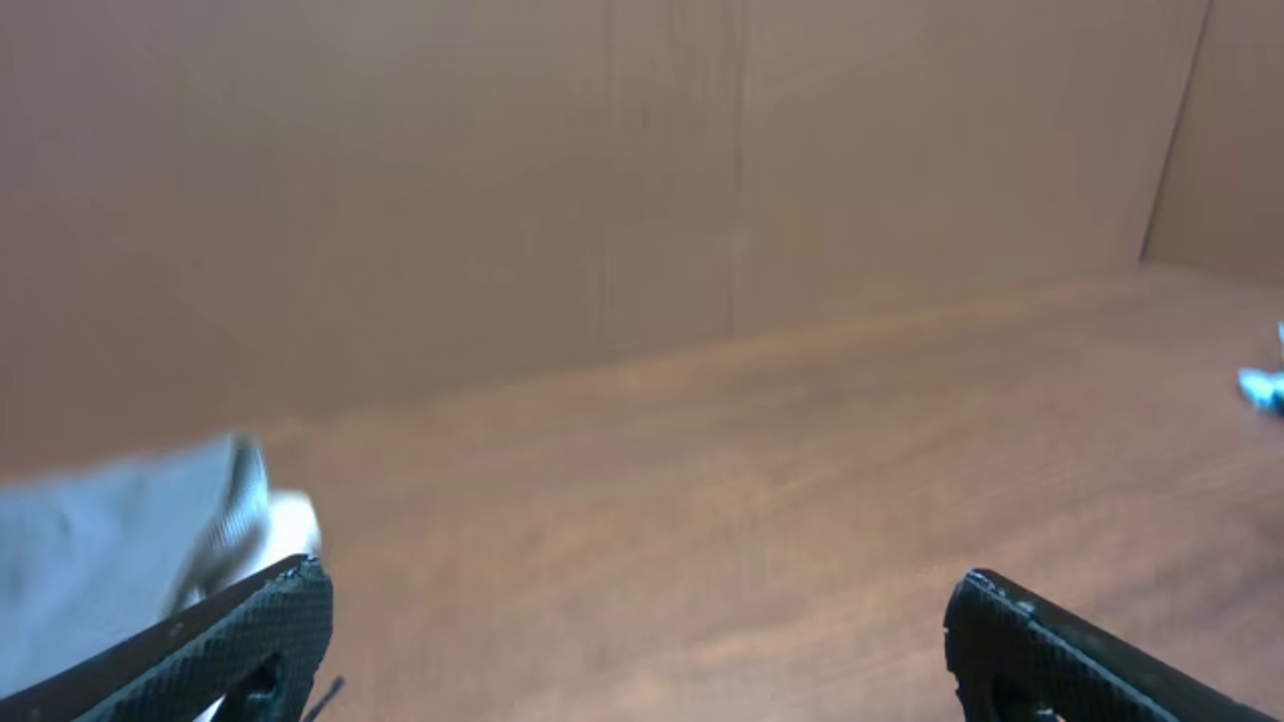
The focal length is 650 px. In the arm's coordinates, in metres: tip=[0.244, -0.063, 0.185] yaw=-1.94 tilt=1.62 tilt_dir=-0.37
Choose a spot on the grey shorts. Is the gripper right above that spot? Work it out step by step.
Grey shorts: at (101, 532)
Going straight down, the gripper lands: below the image
Offset right in the image ≈ -0.250 m
Offset up in the image ≈ 0.165 m
Image right, in the arm's axes = (cos(yaw), sin(yaw)) = (cos(-1.94), sin(-1.94)) = (-0.361, -0.933)
Image up, in the arm's axes = (-sin(yaw), cos(yaw)) = (0.933, -0.361)
Move = offset right · image right + offset up · image up = -0.250 · (-0.361, -0.933) + 0.165 · (0.933, -0.361) = (0.244, 0.174) m
Target = tip + move = (0.244, -0.063) + (0.244, 0.174) = (0.488, 0.111) m
Distance to move = √(0.244² + 0.174²) = 0.300 m
Lined up (within 0.02 m)? 0.300 ≥ 0.02, so no
